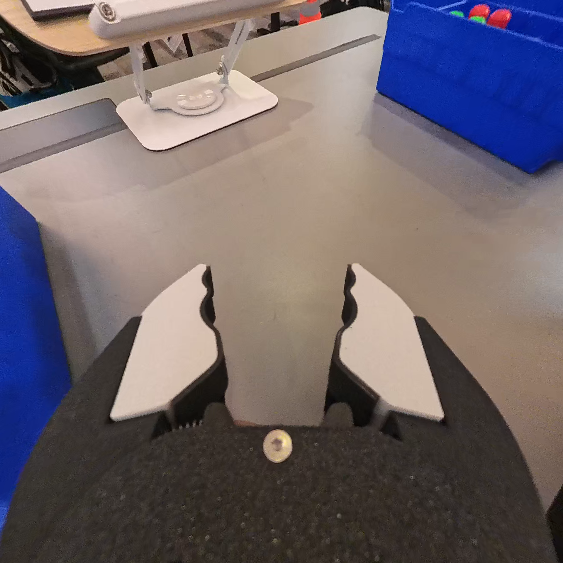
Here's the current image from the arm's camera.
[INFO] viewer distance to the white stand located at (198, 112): 0.358 meters
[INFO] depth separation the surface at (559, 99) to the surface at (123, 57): 1.968 meters
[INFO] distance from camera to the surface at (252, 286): 0.221 meters
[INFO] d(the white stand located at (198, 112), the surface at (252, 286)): 0.311 meters
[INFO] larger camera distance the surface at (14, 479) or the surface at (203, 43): The surface at (203, 43)
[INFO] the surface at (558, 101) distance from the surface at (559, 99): 0.001 meters
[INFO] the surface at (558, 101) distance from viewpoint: 0.238 meters
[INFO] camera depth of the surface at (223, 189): 0.287 meters
